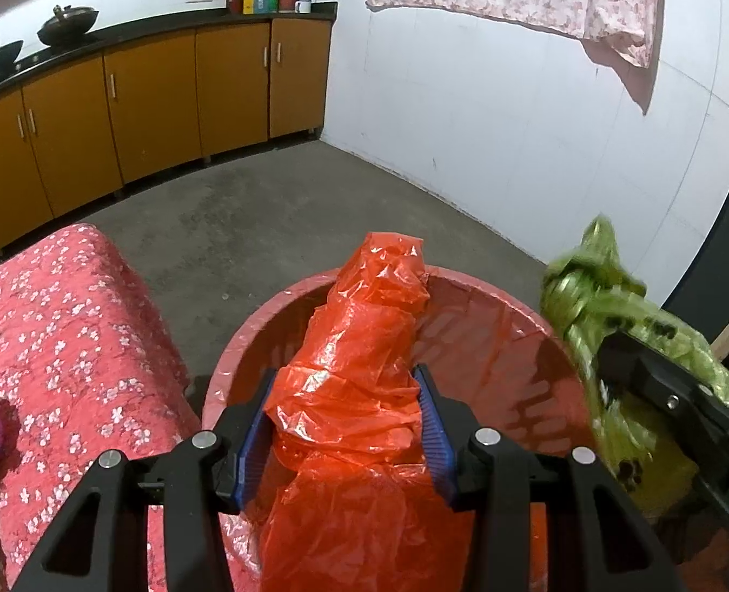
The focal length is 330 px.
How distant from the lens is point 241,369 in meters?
0.19

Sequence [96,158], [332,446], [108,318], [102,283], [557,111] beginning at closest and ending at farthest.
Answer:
[332,446], [108,318], [102,283], [557,111], [96,158]

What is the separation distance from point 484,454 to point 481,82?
1329mm

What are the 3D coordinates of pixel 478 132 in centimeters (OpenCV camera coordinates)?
(45.2, -63.3, 113.3)

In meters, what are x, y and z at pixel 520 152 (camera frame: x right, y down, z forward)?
(0.579, -0.522, 1.047)

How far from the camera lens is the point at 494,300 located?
26.9 centimetres

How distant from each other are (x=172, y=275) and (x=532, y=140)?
51.25 inches

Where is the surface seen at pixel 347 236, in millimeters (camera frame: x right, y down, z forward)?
(-59, -207, 1150)

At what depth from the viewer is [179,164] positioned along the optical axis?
1.32 metres

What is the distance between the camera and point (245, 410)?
0.09 meters

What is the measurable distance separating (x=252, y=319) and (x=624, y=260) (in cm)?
122.7

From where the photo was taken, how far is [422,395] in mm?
102

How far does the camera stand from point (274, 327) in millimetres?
227

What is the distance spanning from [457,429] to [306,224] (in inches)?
45.81

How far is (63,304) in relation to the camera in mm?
196

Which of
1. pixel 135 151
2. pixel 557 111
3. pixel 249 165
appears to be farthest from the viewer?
pixel 249 165

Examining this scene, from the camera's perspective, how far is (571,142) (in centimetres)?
88.4

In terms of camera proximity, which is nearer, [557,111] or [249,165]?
[557,111]

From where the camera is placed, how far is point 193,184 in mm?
1315

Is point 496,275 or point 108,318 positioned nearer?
point 108,318

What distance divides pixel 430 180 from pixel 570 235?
26.41 inches

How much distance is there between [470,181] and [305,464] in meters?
1.37

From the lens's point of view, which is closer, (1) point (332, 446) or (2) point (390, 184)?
(1) point (332, 446)
